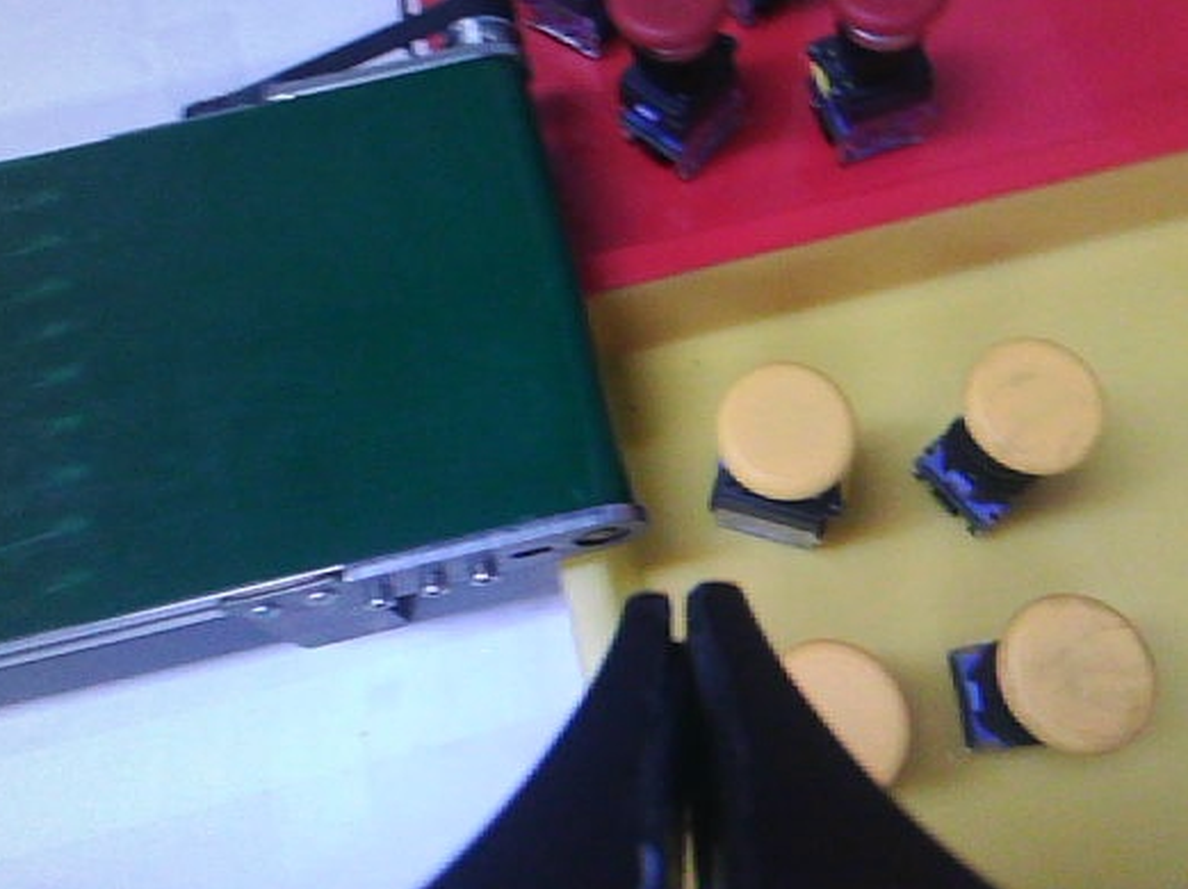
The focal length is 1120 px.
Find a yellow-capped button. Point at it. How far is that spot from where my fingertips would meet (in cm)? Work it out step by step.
Where the fingertips would meet: pixel (702, 680), depth ≈ 11.7 cm
Yellow-capped button: pixel (1034, 397), depth ≈ 30.1 cm
Forward = object depth - fingertip depth = 30.1 - 11.7 = 18.4 cm
Right of the fingertips ≈ 9.3 cm
Down from the fingertips ≈ -2.5 cm
Total distance = √(forward² + right² + down²) = √(18.4² + 9.3² + (-2.5)²) = 20.8 cm
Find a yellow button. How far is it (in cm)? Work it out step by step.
Pixel: (785, 422)
Opposite edges: (785, 363), (785, 500)
Size in the image = 500 - 363 = 137 px
True size ≈ 3.7 cm
Distance = focal length · true size / size in the image = 1120 · 3.7 / 137 = 30.2 cm
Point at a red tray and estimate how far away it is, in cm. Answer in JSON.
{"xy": [1154, 1], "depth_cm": 43.5}
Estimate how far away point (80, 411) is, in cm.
31.4
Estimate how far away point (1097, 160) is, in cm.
37.4
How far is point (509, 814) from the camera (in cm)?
7.5
